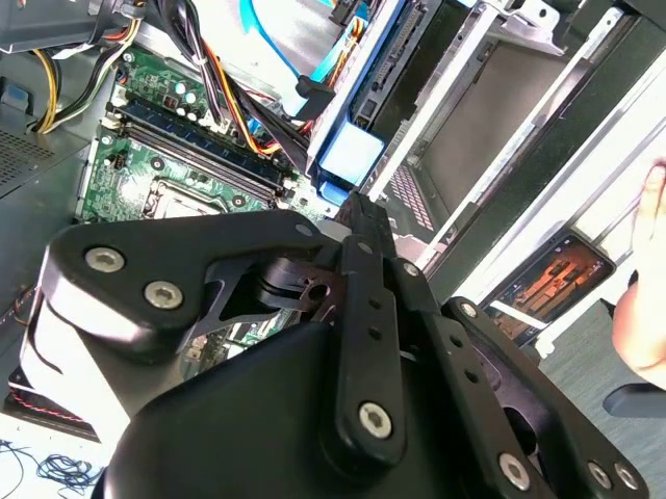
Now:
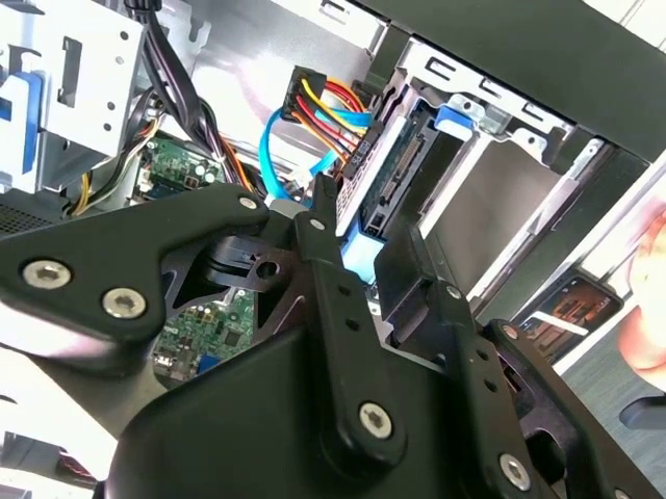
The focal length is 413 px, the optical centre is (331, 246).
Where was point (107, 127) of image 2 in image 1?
out of view
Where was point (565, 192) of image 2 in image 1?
[576, 75]
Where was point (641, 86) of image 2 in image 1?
out of view
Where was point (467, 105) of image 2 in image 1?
out of view
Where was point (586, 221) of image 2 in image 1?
[597, 110]
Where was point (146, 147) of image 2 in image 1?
[122, 58]
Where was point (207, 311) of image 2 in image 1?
hidden
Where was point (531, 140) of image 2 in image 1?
[542, 13]
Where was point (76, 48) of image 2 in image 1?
out of view
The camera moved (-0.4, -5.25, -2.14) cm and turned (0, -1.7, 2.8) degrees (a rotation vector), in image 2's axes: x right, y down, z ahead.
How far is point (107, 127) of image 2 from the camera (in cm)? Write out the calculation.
Same point in image 1: out of view, so can't triangulate
Depth ≈ 18.1 cm
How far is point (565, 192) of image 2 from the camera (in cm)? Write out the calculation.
Same point in image 1: (576, 75)
Lens distortion: small
With the camera's turn undone = (576, 75) rotated by (0, 1.7, -2.8) degrees = (584, 60)
Shift in y = 60 − 192 = -132 px
Pixels from centre = 60 − 246 = -186 px
Depth = (focal length × move down − pixels from centre × move ahead) / shift = (413 × (-5.25) − (-186) × (-2.14)) / (-132) = (-2168.25 − 398.04) / (-132) = -2566.29 / (-132) = 19.4 cm
